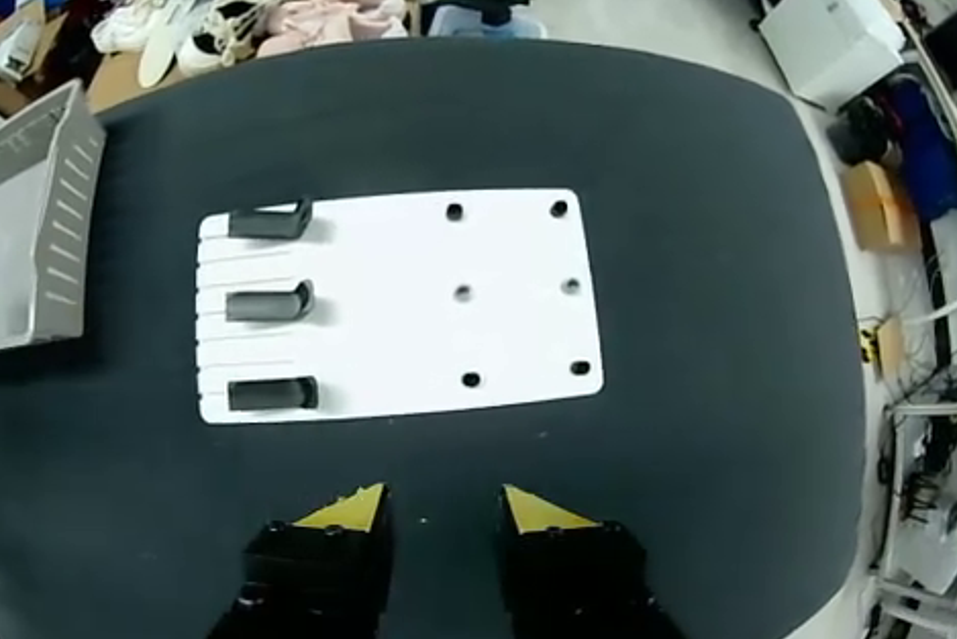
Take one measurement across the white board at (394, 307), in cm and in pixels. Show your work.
Real span ≈ 15.7 cm
Edge pixels: (386, 197), (403, 413)
Span in pixels = √((403 - 386)² + (413 - 197)²) = 217 px
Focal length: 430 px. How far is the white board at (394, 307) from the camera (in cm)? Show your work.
Distance = focal length × real span / span in pixels = 430 × 15.7 / 217 = 31.1 cm
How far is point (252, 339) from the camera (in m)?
0.289
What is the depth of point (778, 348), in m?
0.327
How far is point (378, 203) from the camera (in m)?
0.307
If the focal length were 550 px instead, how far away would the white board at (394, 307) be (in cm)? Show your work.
Distance = focal length × real span / span in pixels = 550 × 15.7 / 217 = 39.8 cm
